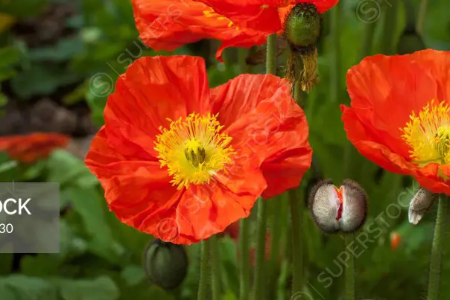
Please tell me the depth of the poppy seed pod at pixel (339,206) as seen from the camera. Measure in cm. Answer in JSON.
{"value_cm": 46.2}
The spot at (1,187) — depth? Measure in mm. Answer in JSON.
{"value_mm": 638}
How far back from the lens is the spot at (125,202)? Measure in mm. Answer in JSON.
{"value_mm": 457}
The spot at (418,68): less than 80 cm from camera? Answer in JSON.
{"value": true}
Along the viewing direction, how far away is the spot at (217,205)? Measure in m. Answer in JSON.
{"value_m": 0.457}
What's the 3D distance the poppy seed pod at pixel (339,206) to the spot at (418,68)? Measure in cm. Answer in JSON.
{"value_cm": 5.3}
